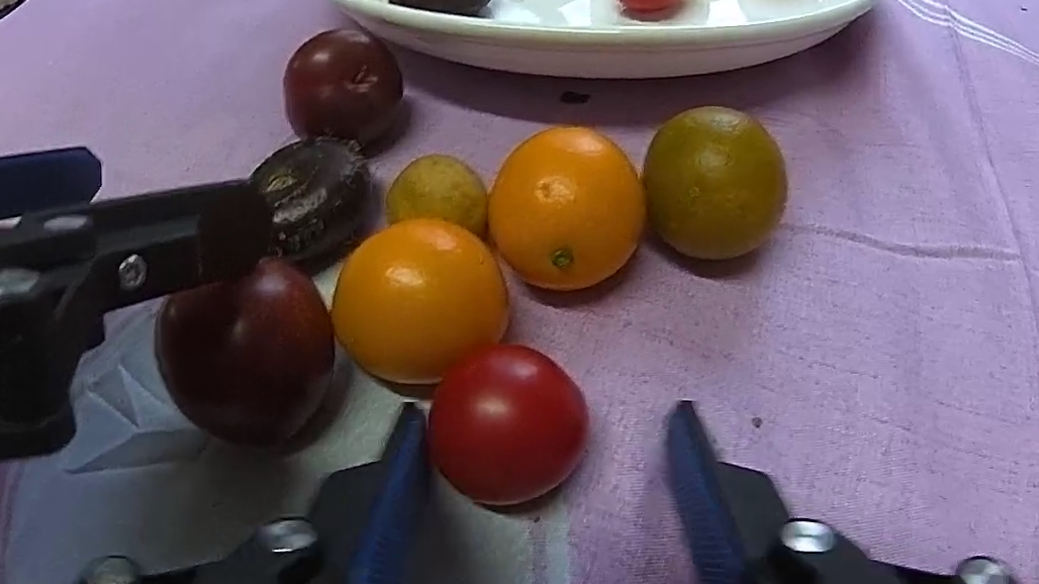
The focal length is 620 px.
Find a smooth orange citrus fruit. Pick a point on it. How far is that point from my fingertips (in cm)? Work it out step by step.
Where the fingertips would meet: at (555, 432), depth ≈ 12.9 cm
Smooth orange citrus fruit: at (566, 195), depth ≈ 13.5 cm
Forward = object depth − fingertip depth = 13.5 − 12.9 = 0.6 cm
Right of the fingertips ≈ 0.2 cm
Down from the fingertips ≈ -5.1 cm
Distance = √(forward² + right² + down²) = √(0.6² + 0.2² + (-5.1)²) = 5.1 cm
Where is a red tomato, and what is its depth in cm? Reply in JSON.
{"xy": [504, 413], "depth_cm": 10.7}
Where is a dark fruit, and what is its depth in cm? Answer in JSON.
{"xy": [246, 350], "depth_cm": 11.2}
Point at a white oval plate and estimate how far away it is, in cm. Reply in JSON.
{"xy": [522, 30], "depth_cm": 16.4}
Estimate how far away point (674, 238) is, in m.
0.147
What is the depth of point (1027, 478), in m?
0.108
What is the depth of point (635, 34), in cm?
16.1
